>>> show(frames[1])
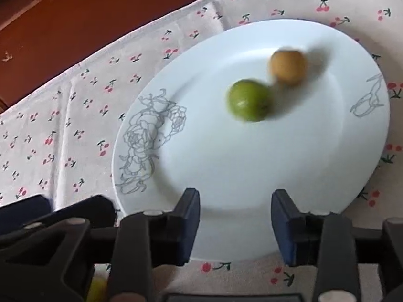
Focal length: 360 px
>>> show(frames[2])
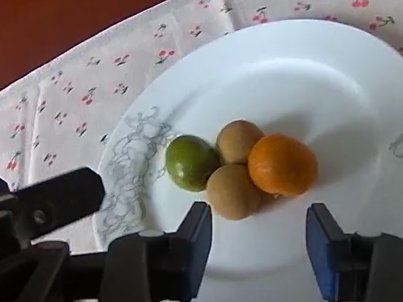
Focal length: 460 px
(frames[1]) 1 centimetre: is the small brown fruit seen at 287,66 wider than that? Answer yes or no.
yes

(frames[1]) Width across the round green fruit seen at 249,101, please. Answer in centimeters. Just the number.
3.3

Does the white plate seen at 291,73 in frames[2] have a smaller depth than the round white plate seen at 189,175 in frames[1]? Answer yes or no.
no

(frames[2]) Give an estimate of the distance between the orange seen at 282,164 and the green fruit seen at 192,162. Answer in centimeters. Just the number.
5.5

